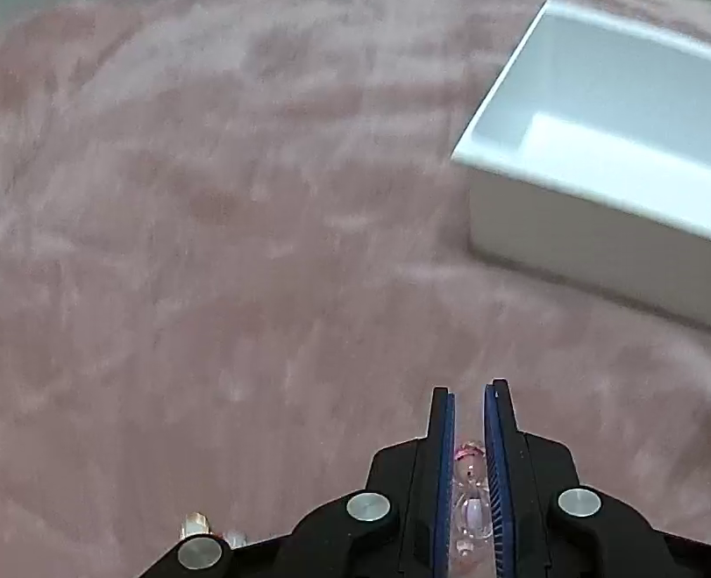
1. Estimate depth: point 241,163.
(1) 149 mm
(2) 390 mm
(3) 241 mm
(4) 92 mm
2
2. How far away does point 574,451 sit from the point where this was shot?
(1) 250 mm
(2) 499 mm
1
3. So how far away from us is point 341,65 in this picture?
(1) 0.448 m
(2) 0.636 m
1
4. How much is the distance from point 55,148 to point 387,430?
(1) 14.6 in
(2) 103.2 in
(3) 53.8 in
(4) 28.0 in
1
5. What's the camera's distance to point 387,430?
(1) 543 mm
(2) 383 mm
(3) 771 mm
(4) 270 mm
4
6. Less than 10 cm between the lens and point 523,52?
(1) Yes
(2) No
2
